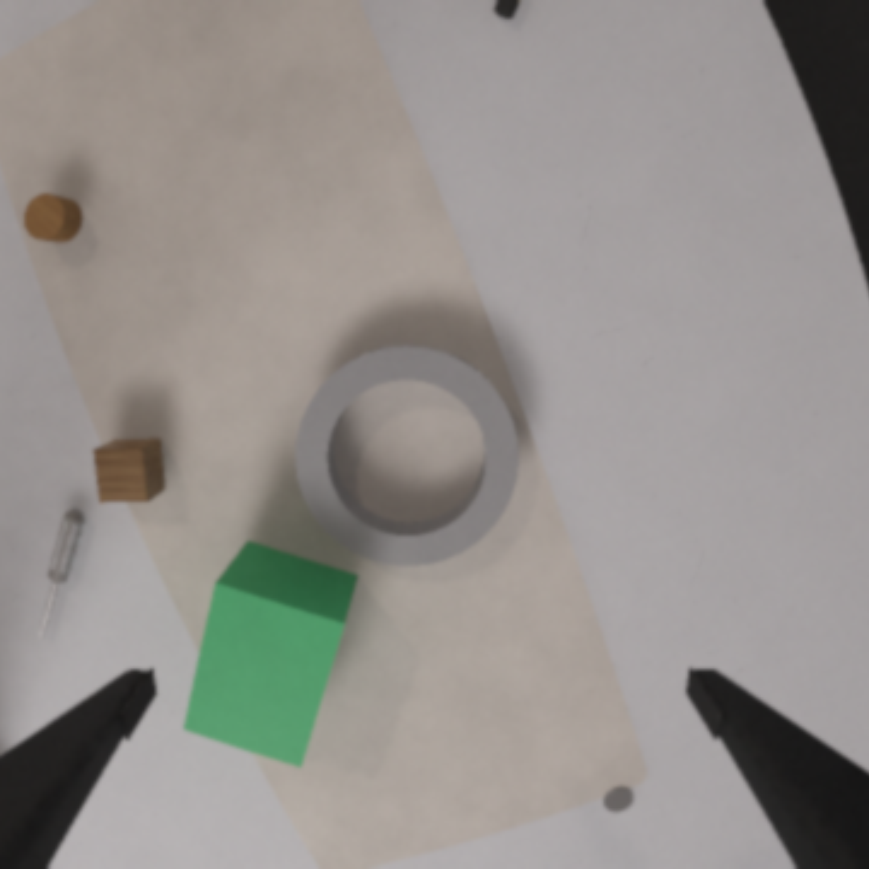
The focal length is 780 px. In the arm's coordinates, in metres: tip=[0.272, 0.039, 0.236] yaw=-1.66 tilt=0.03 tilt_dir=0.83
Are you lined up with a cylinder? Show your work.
Cylinder: pixel (51, 218)
Where the gripper would land: (431, 446)
Error right in the image ≈ -0.191 m
Error up in the image ≈ 0.120 m
Image right, in the arm's axes = (cos(yaw), sin(yaw)) = (cos(-1.66), sin(-1.66)) = (-0.089, -0.996)
Image up, in the arm's axes = (-sin(yaw), cos(yaw)) = (0.996, -0.089)
Move = error right × image right + error up × image up = -0.191 × (-0.089, -0.996) + 0.120 × (0.996, -0.089) = (0.137, 0.180) m
New position = tip + move = (0.272, 0.039) + (0.137, 0.180) = (0.409, 0.219) m
Length of the move = √(0.137² + 0.180²) = 0.226 m
Lined up (within 0.02 m)? 0.226 ≥ 0.02, so no
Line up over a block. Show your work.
Block: pixel (269, 652)
Where the gripper would land: (431, 446)
Error right in the image ≈ -0.074 m
Error up in the image ≈ -0.086 m
Image right, in the arm's axes = (cos(yaw), sin(yaw)) = (cos(-1.66), sin(-1.66)) = (-0.089, -0.996)
Image up, in the arm's axes = (-sin(yaw), cos(yaw)) = (0.996, -0.089)
Move = error right × image right + error up × image up = -0.074 × (-0.089, -0.996) + (-0.086) × (0.996, -0.089) = (-0.079, 0.081) m
New position = tip + move = (0.272, 0.039) + (-0.079, 0.081) = (0.193, 0.120) m
Length of the move = √((-0.079)² + 0.081²) = 0.113 m
Lined up to begin with (within 0.02 m)? 0.113 ≥ 0.02, so no
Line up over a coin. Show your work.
Coin: pixel (619, 800)
Where the gripper would land: (431, 446)
Error right in the image ≈ 0.116 m
Error up in the image ≈ -0.219 m
Image right, in the arm's axes = (cos(yaw), sin(yaw)) = (cos(-1.66), sin(-1.66)) = (-0.089, -0.996)
Image up, in the arm's axes = (-sin(yaw), cos(yaw)) = (0.996, -0.089)
Move = error right × image right + error up × image up = 0.116 × (-0.089, -0.996) + (-0.219) × (0.996, -0.089) = (-0.228, -0.096) m
New position = tip + move = (0.272, 0.039) + (-0.228, -0.096) = (0.044, -0.057) m
Length of the move = √((-0.228)² + (-0.096)²) = 0.247 m
Lined up to begin with (within 0.02 m)? 0.247 ≥ 0.02, so no
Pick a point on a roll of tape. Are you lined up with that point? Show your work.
Roll of tape: pixel (375, 527)
Where the gripper would land: (431, 446)
Error right in the image ≈ -0.027 m
Error up in the image ≈ -0.037 m
Image right, in the arm's axes = (cos(yaw), sin(yaw)) = (cos(-1.66), sin(-1.66)) = (-0.089, -0.996)
Image up, in the arm's axes = (-sin(yaw), cos(yaw)) = (0.996, -0.089)
Move = error right × image right + error up × image up = -0.027 × (-0.089, -0.996) + (-0.037) × (0.996, -0.089) = (-0.034, 0.030) m
New position = tip + move = (0.272, 0.039) + (-0.034, 0.030) = (0.238, 0.069) m
Length of the move = √((-0.034)² + 0.030²) = 0.045 m
Lined up (within 0.02 m)? 0.045 ≥ 0.02, so no
